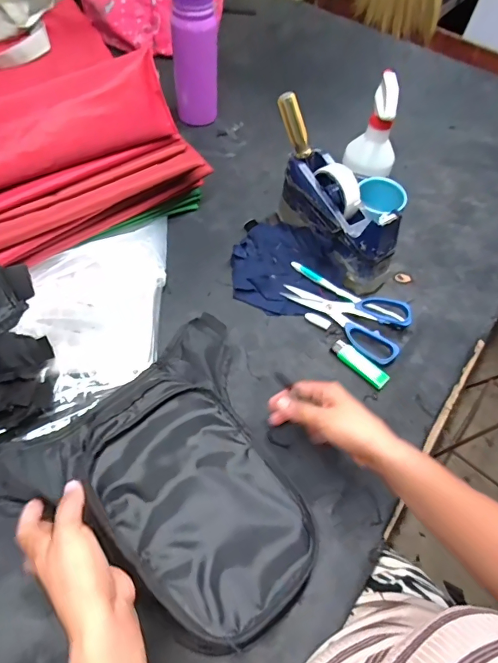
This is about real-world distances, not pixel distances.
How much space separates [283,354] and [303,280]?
0.126 meters

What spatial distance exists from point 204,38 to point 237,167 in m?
0.216

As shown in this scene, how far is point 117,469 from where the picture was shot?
414mm

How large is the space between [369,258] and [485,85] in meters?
0.645

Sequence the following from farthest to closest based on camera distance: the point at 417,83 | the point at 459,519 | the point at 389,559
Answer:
the point at 417,83, the point at 389,559, the point at 459,519

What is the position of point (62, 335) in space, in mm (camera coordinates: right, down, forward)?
(-238, 5, 530)

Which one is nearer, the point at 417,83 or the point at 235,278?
the point at 235,278

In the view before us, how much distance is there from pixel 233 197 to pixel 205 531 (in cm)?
52.8

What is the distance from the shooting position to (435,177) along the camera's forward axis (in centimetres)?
77.5

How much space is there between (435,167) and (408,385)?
19.08 inches

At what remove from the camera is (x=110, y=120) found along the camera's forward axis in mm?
534

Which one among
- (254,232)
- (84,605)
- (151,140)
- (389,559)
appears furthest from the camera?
(254,232)

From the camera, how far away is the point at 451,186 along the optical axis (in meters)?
0.768

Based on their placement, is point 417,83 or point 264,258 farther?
point 417,83

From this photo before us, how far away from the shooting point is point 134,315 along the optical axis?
0.555 m

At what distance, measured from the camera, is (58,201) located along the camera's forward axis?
1.757 ft

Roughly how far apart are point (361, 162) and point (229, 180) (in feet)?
0.756

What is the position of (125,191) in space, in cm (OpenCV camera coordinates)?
(-17.2, -19.5, 57.5)

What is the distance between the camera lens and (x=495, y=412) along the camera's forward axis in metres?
1.413

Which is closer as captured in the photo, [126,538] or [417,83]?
[126,538]

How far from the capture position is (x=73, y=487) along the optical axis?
34.8cm

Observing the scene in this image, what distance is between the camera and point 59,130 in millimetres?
509

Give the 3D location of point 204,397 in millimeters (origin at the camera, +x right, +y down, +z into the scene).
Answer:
(-49, 74, 459)
